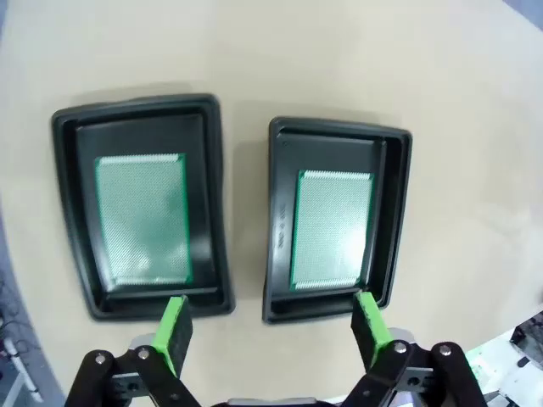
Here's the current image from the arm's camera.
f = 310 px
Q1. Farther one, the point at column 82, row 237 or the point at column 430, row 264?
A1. The point at column 430, row 264 is the farther one.

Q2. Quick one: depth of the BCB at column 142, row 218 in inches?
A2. Roughly 10.0 inches from the viewpoint.

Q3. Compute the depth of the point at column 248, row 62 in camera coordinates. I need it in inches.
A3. Maybe 9.6 inches.

